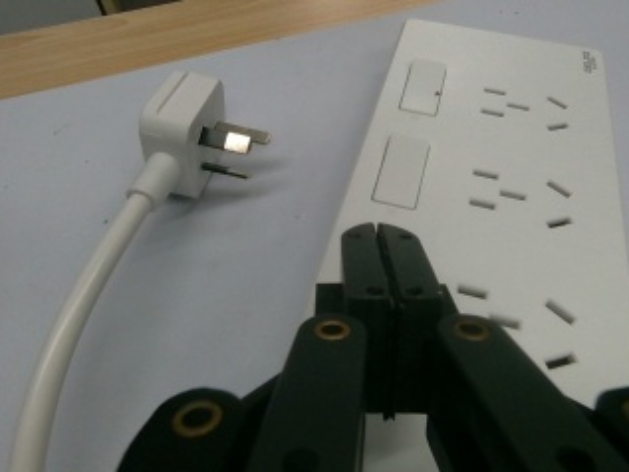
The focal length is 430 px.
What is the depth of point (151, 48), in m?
0.252
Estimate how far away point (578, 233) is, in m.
0.129
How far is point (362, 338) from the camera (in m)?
0.069
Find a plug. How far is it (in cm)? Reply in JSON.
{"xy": [187, 133], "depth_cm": 13.7}
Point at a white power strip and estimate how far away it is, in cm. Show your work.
Pixel: (487, 173)
Endpoints: (362, 148), (624, 239)
Apparent size = sqrt((624 - 362)^2 + (239 - 148)^2) = 277 px
Physical size ≈ 8.5 cm
Distance = focal length * physical size / apparent size = 430 * 8.5 / 277 = 13.2 cm
